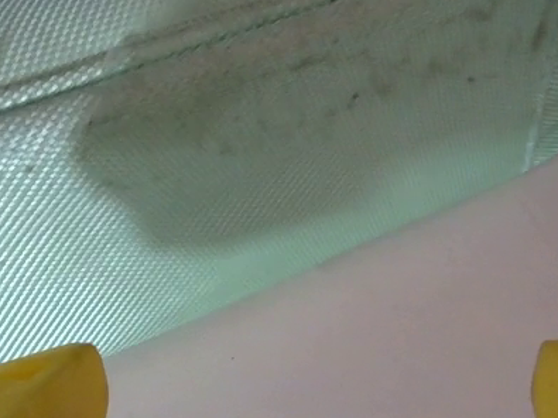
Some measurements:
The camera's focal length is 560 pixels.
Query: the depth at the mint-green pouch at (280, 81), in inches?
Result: 4.5 inches
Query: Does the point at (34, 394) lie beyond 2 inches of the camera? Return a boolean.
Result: true
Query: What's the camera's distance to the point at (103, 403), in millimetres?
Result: 100 millimetres
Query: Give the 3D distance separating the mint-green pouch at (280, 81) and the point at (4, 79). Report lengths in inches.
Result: 2.0 inches
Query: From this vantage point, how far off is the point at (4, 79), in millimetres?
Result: 103 millimetres
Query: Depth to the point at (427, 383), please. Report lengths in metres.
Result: 0.146 metres
